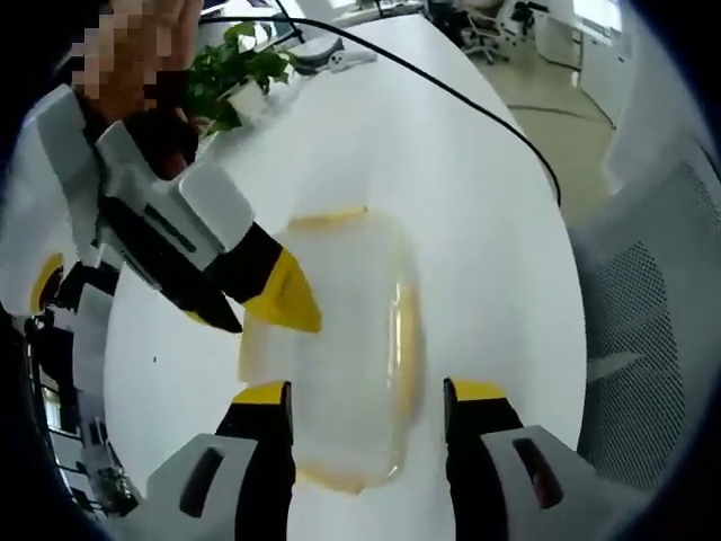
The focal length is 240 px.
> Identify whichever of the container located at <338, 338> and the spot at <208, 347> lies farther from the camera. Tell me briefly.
I'd go with the spot at <208, 347>.
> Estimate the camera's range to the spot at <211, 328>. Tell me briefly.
Roughly 26.1cm from the viewpoint.
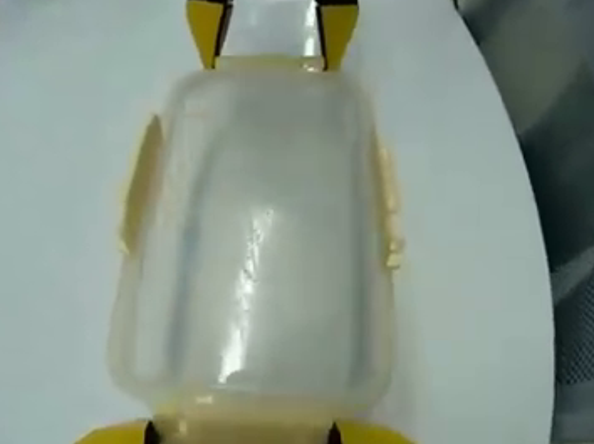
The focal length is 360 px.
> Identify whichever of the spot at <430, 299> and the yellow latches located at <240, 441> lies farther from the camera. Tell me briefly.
I'd go with the spot at <430, 299>.
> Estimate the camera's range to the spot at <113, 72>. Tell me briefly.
Roughly 29.7cm from the viewpoint.
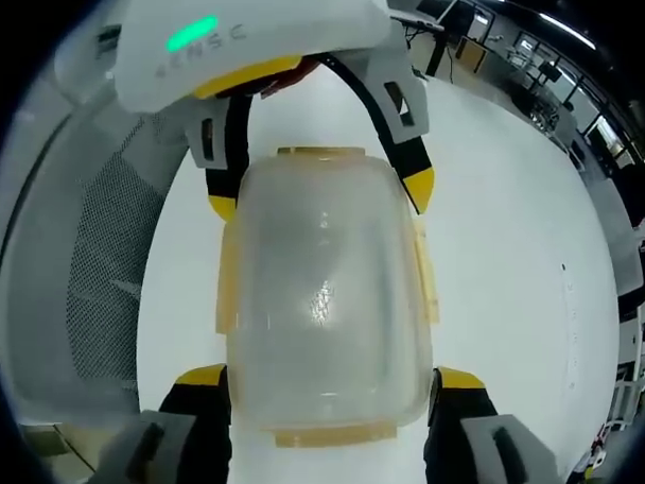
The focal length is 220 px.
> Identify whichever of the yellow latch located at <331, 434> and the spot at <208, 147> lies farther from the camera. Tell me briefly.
I'd go with the spot at <208, 147>.
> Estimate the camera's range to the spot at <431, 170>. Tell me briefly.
Roughly 11.3cm from the viewpoint.
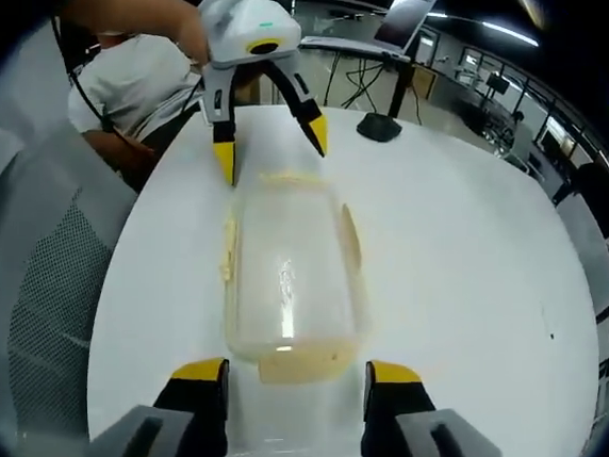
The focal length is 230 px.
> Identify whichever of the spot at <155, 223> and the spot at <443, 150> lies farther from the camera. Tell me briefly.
I'd go with the spot at <443, 150>.
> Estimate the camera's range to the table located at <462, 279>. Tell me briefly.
Roughly 19.6cm from the viewpoint.
